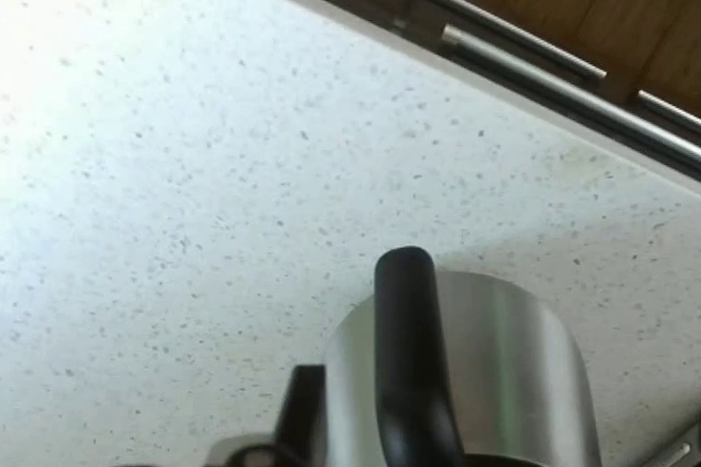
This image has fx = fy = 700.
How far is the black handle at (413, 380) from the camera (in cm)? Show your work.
Actual size ≈ 2.7 cm
Endpoints: (376, 387), (447, 375)
Size in the image = √((447 - 376)² + (387 - 375)²) = 72 px
Distance from the camera = focal length × actual size / size in the image = 700 × 2.7 / 72 = 26.3 cm
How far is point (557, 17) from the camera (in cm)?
114.0
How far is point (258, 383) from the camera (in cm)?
43.2
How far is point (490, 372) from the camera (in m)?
0.32
